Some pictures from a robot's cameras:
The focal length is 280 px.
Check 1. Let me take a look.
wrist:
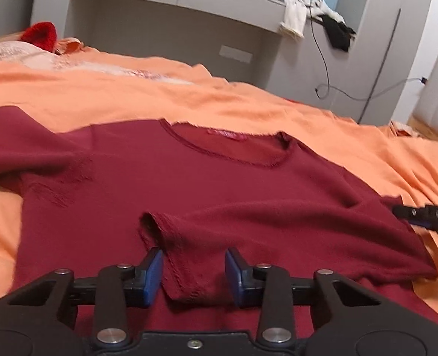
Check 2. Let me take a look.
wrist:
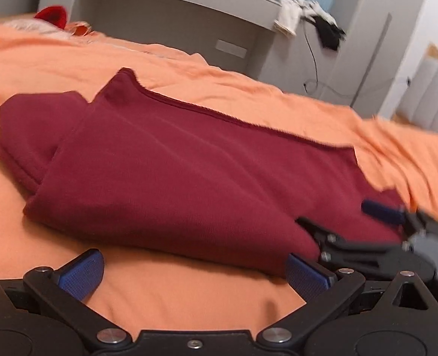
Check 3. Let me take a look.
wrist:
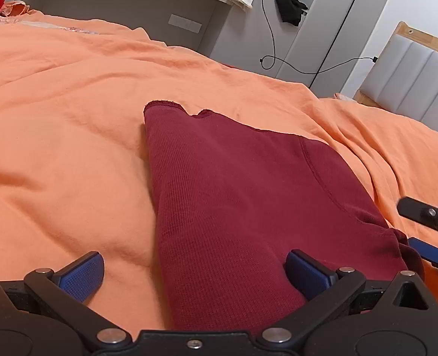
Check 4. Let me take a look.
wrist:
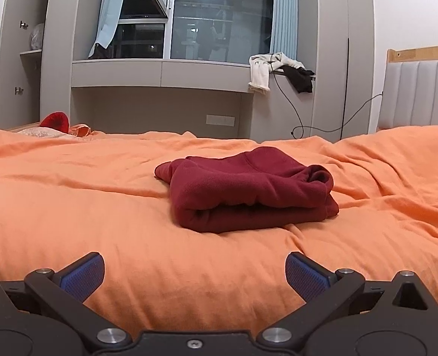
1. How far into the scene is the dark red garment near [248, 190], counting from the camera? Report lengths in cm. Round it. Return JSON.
{"estimate_cm": 31}
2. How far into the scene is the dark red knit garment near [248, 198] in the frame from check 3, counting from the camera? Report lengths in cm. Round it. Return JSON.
{"estimate_cm": 21}
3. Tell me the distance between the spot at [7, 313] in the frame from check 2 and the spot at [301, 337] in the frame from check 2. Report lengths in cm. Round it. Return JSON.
{"estimate_cm": 8}
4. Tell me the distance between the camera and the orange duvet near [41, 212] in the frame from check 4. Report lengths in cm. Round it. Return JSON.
{"estimate_cm": 25}
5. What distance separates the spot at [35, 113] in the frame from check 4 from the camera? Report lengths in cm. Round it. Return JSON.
{"estimate_cm": 207}
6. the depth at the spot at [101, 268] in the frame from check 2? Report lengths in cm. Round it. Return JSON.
{"estimate_cm": 12}
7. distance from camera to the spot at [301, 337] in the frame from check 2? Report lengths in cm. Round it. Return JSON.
{"estimate_cm": 6}
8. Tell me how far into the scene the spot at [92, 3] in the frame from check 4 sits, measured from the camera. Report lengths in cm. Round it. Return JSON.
{"estimate_cm": 185}
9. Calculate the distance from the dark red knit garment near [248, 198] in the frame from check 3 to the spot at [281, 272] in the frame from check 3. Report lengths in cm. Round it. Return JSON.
{"estimate_cm": 7}
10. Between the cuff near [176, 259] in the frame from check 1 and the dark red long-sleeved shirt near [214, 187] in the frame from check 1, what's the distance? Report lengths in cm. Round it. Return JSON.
{"estimate_cm": 11}
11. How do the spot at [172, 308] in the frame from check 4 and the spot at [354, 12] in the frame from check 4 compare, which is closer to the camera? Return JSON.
{"estimate": "spot at [172, 308] in the frame from check 4"}
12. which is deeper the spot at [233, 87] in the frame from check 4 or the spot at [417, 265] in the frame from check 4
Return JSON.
{"estimate": "spot at [233, 87] in the frame from check 4"}
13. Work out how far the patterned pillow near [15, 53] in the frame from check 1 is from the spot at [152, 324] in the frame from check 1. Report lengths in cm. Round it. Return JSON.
{"estimate_cm": 86}
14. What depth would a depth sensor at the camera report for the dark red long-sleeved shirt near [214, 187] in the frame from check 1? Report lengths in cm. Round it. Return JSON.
{"estimate_cm": 27}
